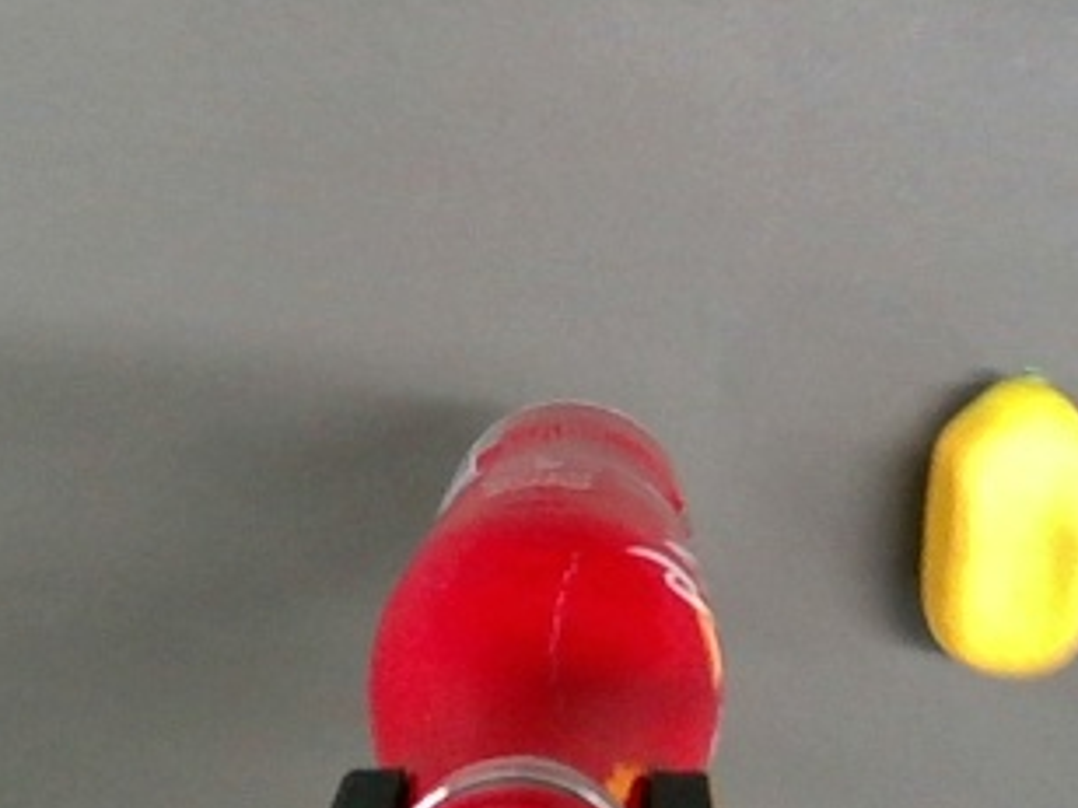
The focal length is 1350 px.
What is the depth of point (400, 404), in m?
0.418
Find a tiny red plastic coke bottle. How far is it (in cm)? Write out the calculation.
Pixel: (544, 673)
Edges: (380, 762), (681, 769)
Size in the image = √((681 - 380)² + (769 - 762)²) = 301 px
Physical size ≈ 3.9 cm
Distance = focal length · physical size / size in the image = 1350 · 3.9 / 301 = 17.5 cm
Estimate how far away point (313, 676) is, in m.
0.436
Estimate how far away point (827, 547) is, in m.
0.427
